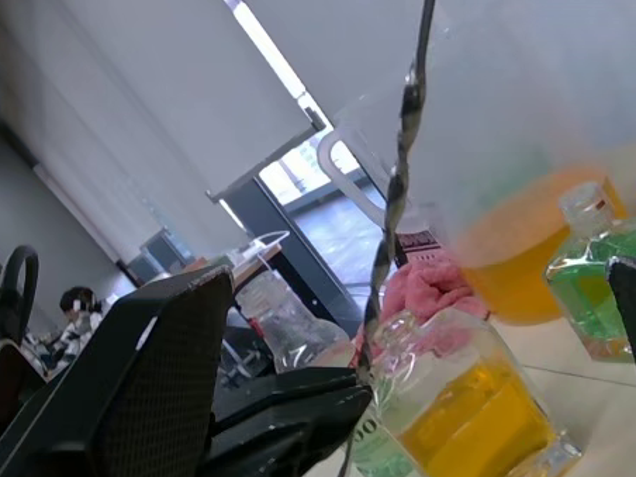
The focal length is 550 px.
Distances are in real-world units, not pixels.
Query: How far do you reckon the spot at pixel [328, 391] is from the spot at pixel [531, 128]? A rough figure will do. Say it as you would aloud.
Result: Fifteen inches.
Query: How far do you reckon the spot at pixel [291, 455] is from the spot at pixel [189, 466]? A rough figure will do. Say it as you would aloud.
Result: Three inches.
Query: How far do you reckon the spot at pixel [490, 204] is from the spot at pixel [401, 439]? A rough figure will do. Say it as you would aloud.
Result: Nine inches.
